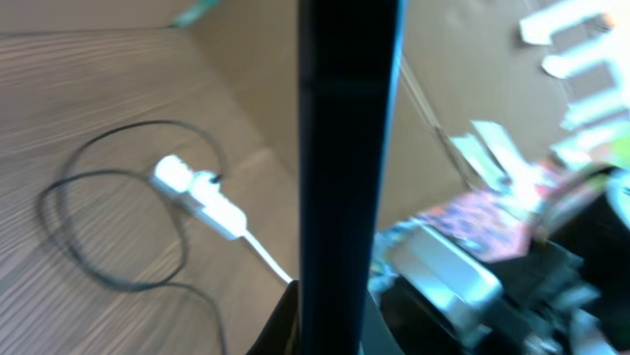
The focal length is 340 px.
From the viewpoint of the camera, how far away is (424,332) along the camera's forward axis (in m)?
0.17

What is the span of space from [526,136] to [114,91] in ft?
3.18

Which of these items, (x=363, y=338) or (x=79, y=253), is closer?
(x=363, y=338)

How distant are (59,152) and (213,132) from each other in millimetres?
364

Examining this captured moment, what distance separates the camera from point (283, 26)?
88.4 centimetres

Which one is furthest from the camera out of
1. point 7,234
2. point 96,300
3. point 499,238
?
point 499,238

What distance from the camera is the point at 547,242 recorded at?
0.587 feet

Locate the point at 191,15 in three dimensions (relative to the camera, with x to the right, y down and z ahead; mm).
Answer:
(-326, -427, 881)

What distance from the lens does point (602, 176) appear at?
165 mm

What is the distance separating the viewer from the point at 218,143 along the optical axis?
2.600ft

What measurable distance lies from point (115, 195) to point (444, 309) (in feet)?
1.68

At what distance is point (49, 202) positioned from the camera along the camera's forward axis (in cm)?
42.0

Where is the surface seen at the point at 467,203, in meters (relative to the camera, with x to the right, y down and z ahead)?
(0.454, 0.078, 1.000)

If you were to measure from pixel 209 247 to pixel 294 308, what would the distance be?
1.916ft

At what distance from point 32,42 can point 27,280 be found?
36.5 cm

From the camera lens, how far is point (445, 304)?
133mm

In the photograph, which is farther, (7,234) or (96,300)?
(96,300)

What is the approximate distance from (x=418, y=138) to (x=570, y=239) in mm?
804

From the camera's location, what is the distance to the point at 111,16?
62.4 cm

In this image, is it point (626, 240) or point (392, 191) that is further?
point (392, 191)

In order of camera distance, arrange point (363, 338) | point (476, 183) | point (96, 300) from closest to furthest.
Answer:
point (363, 338) → point (96, 300) → point (476, 183)

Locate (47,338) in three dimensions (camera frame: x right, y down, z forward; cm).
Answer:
(-28.7, 17.3, 35.6)

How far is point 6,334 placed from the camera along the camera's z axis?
0.33m
